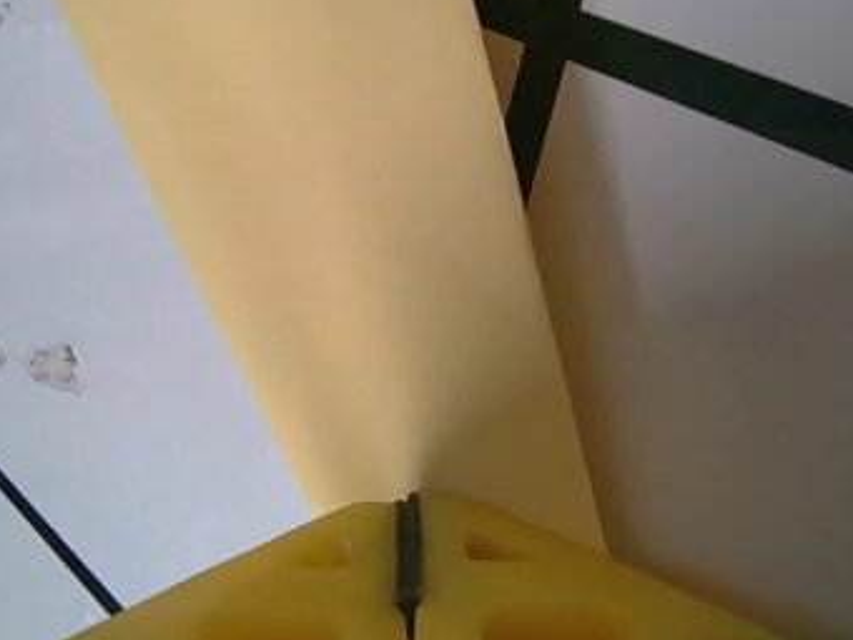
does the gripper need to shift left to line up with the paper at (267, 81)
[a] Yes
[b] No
a
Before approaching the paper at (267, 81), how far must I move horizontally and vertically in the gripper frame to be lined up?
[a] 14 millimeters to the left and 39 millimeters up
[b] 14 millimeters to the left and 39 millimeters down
a
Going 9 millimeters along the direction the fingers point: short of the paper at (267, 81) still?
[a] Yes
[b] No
a
